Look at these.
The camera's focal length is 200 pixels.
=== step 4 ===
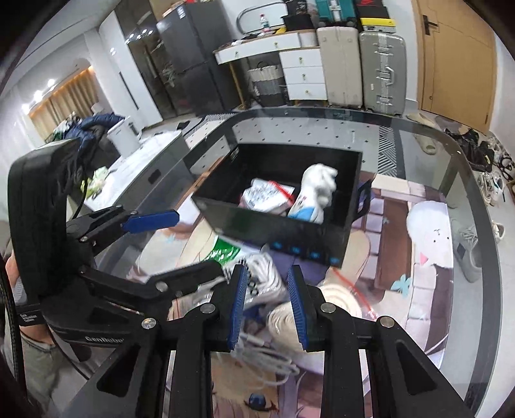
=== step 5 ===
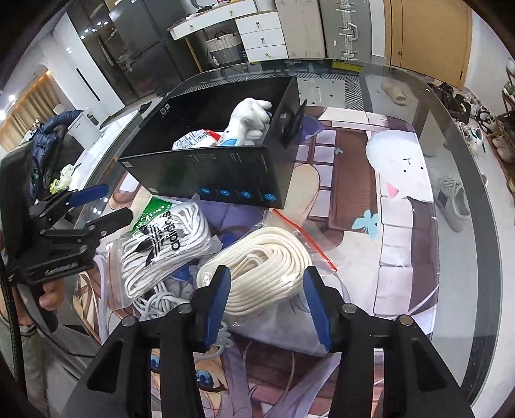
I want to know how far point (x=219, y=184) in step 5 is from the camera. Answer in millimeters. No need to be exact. 160mm.
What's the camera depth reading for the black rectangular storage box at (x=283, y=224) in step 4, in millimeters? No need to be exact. 175mm.
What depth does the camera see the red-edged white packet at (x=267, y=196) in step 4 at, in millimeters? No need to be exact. 239mm.
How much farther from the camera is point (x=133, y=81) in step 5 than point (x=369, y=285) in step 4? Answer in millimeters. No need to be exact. 1347mm.
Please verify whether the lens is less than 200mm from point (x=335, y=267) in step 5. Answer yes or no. Yes.
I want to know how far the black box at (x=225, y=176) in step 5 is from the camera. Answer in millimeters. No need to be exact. 146mm.
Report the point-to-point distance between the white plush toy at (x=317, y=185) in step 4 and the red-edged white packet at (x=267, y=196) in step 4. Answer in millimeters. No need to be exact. 63mm.
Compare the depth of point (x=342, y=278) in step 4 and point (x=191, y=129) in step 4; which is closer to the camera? Point (x=342, y=278) in step 4.
